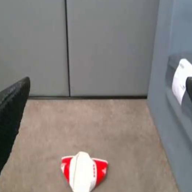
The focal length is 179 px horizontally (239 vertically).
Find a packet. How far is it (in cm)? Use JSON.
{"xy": [83, 172], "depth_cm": 58.4}
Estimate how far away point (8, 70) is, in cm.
89.9
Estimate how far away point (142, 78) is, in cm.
93.6
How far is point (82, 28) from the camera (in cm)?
82.7
